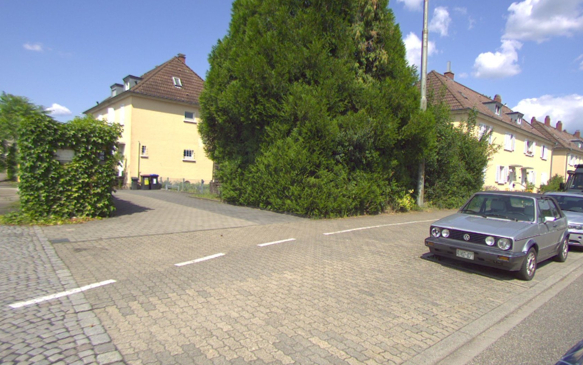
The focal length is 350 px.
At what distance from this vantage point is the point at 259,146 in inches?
511

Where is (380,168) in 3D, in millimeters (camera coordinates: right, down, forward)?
(3324, -486, 12995)

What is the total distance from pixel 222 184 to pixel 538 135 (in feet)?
112

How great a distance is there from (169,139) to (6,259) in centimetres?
2146

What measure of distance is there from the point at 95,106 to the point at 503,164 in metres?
35.0

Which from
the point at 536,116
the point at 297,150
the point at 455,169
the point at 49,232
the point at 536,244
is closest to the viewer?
the point at 536,244

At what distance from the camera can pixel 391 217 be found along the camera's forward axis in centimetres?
1230

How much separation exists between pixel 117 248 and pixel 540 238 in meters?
7.55

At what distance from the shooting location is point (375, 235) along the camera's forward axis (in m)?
8.55

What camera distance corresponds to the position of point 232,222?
984cm

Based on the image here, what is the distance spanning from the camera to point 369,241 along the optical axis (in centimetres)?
783

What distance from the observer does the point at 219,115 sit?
44.5ft

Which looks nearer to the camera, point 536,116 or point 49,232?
point 49,232

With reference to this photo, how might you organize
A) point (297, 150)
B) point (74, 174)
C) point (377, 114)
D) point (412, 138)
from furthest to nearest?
point (412, 138), point (377, 114), point (297, 150), point (74, 174)

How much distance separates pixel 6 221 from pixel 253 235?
588 cm

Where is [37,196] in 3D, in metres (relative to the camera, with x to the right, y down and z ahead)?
(-6.30, 0.34, 8.61)

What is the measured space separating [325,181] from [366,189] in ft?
6.39

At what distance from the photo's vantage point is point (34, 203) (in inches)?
336

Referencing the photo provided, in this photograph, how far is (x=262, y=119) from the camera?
41.2 ft

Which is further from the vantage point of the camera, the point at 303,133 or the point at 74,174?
the point at 303,133

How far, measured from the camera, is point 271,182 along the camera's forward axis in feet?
41.0

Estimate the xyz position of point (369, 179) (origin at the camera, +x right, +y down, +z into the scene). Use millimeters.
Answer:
(2878, -105, 12747)

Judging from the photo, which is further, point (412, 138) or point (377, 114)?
point (412, 138)
